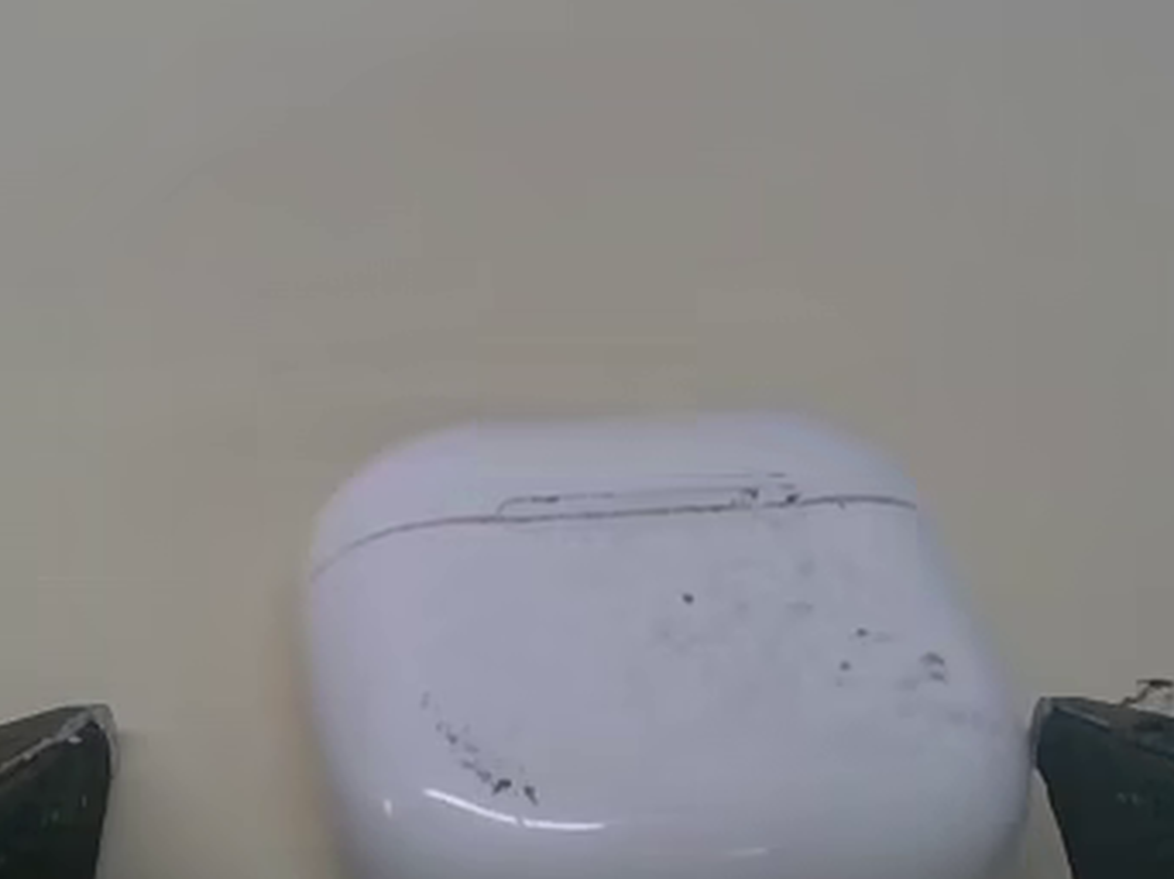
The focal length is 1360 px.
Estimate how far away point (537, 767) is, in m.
0.087
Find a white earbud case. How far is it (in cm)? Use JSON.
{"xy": [653, 695], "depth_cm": 9.1}
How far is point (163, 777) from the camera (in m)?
0.104
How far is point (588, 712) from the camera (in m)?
0.089
